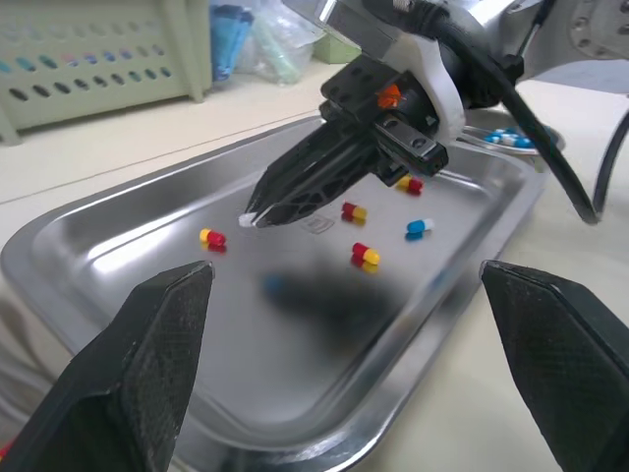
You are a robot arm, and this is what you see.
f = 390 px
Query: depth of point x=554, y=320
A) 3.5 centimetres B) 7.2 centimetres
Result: B) 7.2 centimetres
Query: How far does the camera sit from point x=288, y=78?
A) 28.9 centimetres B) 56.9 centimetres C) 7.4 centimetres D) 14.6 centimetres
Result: B) 56.9 centimetres
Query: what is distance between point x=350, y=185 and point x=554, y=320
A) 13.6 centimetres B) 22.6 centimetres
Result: A) 13.6 centimetres
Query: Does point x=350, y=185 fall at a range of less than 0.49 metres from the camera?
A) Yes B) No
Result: A) Yes
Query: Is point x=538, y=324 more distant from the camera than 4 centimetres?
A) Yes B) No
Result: A) Yes
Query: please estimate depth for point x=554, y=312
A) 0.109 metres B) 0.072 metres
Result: B) 0.072 metres
